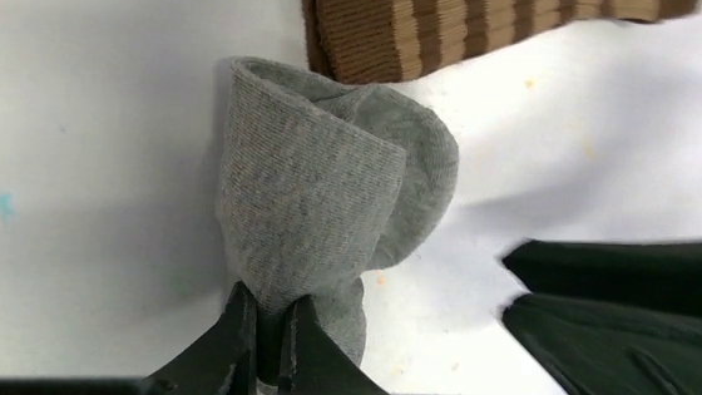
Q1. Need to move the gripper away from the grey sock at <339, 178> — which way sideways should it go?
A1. Left

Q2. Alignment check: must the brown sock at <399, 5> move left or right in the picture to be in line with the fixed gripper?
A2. Left

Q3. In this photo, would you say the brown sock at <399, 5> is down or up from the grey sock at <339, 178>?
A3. Up

